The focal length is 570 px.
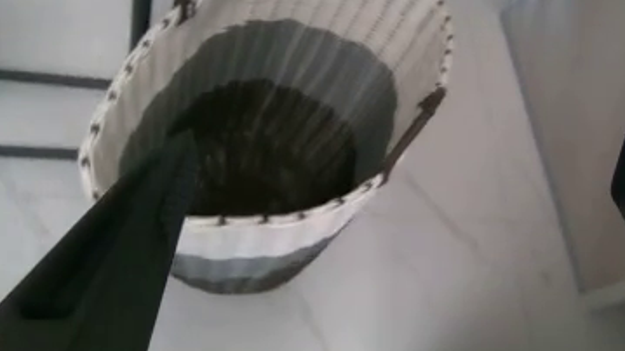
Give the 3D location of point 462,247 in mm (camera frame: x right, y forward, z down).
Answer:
(321, 1182, 155)

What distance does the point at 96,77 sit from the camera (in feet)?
3.477

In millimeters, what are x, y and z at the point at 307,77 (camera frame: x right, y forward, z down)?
(-7, 972, -170)

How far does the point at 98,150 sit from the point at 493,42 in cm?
114.1

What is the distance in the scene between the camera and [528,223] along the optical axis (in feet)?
4.144

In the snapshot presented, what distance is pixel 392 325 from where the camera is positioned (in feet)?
3.509

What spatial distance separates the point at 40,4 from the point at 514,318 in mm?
1124

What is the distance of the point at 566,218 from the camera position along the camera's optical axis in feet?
4.208

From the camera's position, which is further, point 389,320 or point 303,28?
point 389,320

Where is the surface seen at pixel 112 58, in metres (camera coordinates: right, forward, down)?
(-0.372, 1.081, -0.220)

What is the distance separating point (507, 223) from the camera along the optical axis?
1.242m

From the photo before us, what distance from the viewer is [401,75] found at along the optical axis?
0.871 meters

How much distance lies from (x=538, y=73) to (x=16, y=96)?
115.8cm

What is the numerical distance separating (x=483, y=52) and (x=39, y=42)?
994 millimetres

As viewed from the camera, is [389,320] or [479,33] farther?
[479,33]

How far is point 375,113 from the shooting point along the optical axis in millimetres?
936

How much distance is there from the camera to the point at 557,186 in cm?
131.2

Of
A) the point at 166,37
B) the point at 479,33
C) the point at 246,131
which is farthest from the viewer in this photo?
the point at 479,33

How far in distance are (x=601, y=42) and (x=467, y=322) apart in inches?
27.76

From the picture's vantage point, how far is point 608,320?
124.3cm

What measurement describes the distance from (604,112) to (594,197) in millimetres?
195

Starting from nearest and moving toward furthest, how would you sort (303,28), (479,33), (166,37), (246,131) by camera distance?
(166,37) → (303,28) → (246,131) → (479,33)

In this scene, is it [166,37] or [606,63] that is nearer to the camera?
[166,37]
